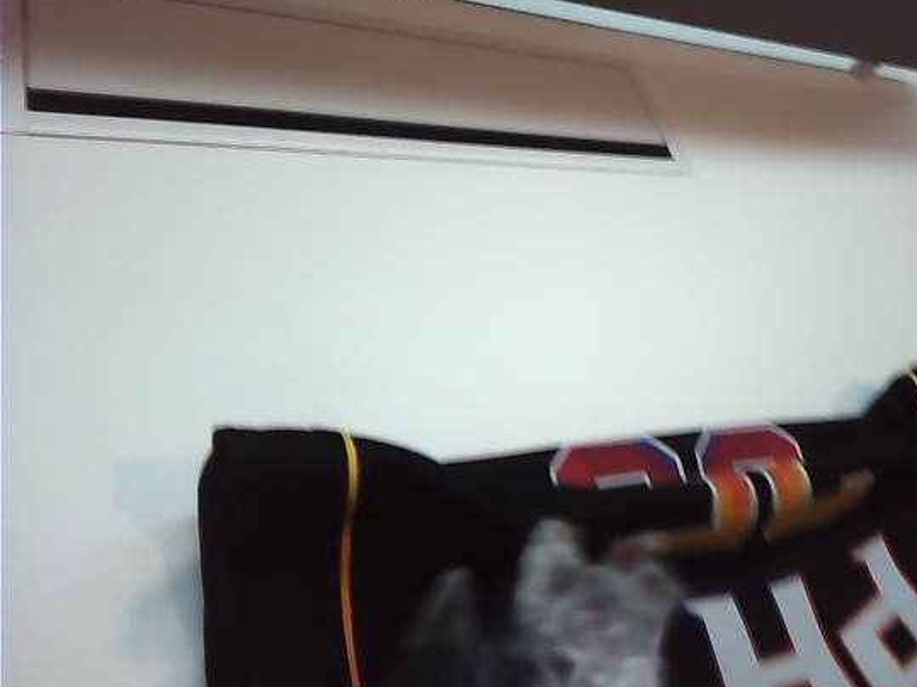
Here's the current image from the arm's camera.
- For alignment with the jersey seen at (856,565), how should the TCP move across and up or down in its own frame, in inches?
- 6.1 in right, then 8.8 in down
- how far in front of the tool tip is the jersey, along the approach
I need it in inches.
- 8.4 in
